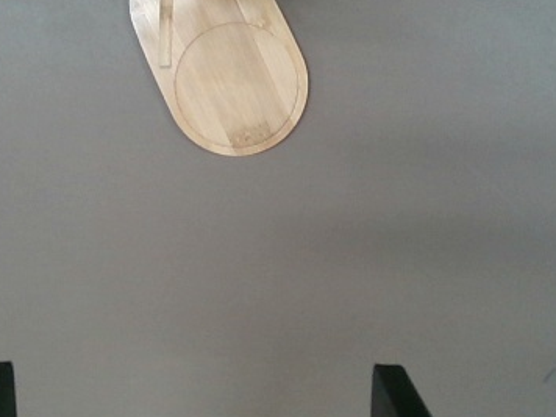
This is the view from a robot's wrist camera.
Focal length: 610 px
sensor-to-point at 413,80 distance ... 60 cm
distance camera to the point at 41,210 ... 61 cm
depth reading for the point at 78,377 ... 65 cm
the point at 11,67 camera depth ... 57 cm
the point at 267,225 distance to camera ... 62 cm
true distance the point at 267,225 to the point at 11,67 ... 30 cm
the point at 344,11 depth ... 58 cm
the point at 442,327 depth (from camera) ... 66 cm
